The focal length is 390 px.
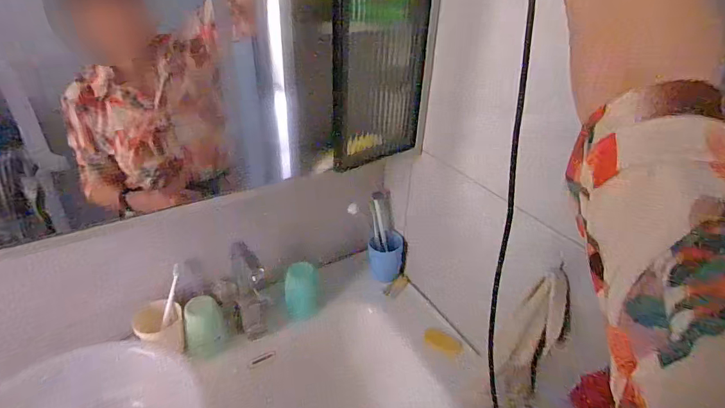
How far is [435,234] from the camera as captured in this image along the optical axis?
2.429 ft

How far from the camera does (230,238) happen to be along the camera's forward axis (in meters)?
0.71

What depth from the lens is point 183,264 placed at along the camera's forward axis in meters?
0.68

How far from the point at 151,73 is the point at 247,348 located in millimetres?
613

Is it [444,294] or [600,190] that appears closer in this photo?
[600,190]

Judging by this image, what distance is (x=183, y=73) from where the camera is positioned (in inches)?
32.97

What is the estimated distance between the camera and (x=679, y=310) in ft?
0.54

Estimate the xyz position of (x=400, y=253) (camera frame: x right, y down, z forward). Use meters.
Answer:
(0.082, 0.105, 0.846)

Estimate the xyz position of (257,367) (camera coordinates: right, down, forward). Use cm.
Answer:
(-19.4, 30.3, 73.4)

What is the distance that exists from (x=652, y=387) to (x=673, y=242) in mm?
63

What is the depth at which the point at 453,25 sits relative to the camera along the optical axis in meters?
0.55

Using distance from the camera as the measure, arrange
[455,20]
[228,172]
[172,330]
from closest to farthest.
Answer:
[455,20] → [172,330] → [228,172]

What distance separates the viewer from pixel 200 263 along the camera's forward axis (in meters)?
0.69

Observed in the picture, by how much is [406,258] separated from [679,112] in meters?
0.67

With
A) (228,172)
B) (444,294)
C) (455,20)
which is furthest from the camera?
(228,172)

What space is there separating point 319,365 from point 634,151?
70.0 centimetres

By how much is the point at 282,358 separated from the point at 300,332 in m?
0.06

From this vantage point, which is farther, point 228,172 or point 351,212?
point 228,172

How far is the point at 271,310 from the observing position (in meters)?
0.74

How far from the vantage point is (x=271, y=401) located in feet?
2.39

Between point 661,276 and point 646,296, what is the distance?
0.036 ft

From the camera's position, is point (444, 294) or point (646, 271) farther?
point (444, 294)

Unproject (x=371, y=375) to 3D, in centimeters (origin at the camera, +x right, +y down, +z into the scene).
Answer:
(1.7, 33.5, 78.0)
